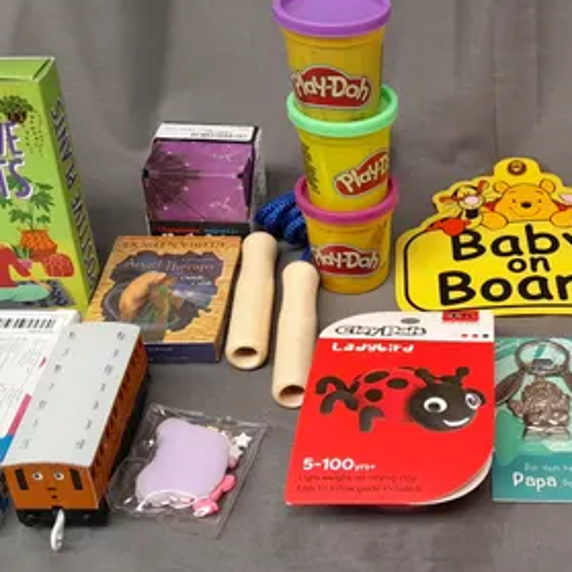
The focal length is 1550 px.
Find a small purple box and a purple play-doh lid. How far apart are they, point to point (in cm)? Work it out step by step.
Small purple box: pixel (203, 179), depth ≈ 97.4 cm
Purple play-doh lid: pixel (331, 9), depth ≈ 90.3 cm
Offset across the image ≈ 12.9 cm
Depth offset = 97.4 − 90.3 = 7.1 cm
Total distance = √(offset across the image² + depth offset²) = √(12.9² + 7.1²) = 14.7 cm
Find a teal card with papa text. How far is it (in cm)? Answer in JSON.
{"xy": [556, 454], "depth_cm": 86.3}
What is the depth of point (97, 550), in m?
0.804
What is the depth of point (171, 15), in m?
1.055
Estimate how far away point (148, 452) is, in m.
0.846
